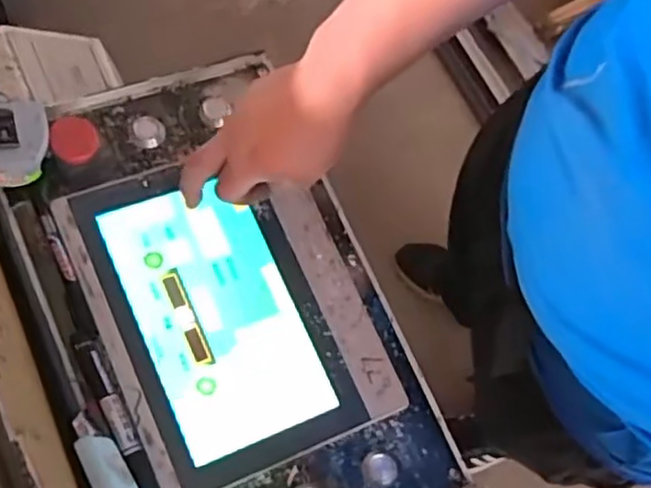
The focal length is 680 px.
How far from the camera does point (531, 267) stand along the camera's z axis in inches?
16.66

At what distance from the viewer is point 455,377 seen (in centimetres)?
147.2

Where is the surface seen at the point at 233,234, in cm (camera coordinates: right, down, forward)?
(-8.0, -0.7, 58.6)

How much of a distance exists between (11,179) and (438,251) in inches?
39.30

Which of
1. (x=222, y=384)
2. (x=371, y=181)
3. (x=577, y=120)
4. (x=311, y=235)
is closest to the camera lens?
(x=577, y=120)

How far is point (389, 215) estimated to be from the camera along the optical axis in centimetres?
146.9

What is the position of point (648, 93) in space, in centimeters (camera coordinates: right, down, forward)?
(15.2, -7.0, 33.7)

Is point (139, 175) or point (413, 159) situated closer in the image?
point (139, 175)

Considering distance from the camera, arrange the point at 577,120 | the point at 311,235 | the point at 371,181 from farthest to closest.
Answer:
the point at 371,181 → the point at 311,235 → the point at 577,120

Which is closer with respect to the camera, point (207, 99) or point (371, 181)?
point (207, 99)

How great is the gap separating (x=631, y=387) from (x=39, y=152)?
46.0cm

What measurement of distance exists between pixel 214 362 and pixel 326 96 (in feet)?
0.744

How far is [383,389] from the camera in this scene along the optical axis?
56.7cm

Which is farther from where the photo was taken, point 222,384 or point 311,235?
point 311,235

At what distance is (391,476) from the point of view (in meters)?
0.534

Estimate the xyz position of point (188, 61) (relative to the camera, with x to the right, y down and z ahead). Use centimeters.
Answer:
(-31.2, -41.0, 158.9)

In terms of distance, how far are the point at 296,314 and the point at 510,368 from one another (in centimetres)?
17.9

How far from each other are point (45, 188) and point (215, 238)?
0.492ft

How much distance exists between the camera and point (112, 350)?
0.528 metres

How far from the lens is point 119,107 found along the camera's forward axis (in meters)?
0.616

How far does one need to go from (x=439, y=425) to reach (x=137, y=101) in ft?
1.277

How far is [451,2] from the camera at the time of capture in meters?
0.450

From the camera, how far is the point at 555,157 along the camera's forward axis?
1.289ft
